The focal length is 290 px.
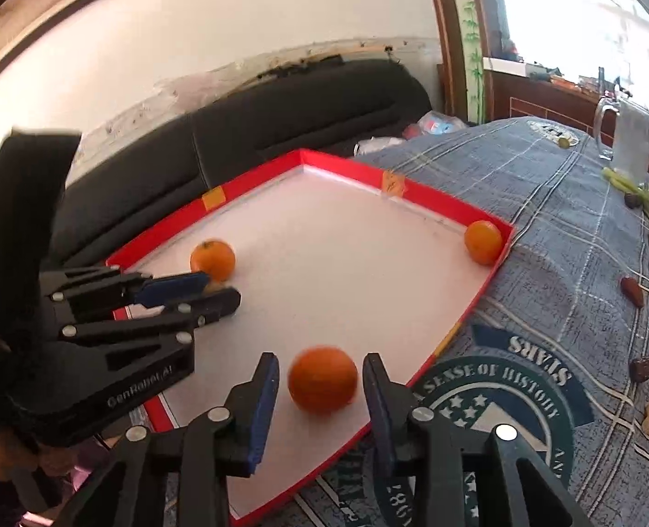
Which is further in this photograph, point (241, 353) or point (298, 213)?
point (298, 213)

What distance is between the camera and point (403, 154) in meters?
0.346

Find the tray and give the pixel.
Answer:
[491,279]

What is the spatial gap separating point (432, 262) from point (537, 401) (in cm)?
12.3

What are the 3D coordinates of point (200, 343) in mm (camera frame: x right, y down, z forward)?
(-83, 53, 172)

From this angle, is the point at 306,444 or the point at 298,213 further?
the point at 298,213

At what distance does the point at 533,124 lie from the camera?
0.420 m

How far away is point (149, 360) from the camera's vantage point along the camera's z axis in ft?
0.299

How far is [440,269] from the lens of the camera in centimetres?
19.4

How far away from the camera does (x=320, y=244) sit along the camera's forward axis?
0.232 metres

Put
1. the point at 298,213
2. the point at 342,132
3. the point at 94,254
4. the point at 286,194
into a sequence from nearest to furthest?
the point at 298,213
the point at 286,194
the point at 94,254
the point at 342,132

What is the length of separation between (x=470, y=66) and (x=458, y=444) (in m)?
1.632

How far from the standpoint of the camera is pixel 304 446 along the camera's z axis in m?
0.118

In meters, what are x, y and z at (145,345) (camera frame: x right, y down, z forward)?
(-0.075, 0.033, 0.098)

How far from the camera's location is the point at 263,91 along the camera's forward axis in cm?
86.0

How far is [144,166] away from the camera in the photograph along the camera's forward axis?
0.762m

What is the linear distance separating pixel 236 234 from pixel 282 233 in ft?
0.156

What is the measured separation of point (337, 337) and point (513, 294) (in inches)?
5.09
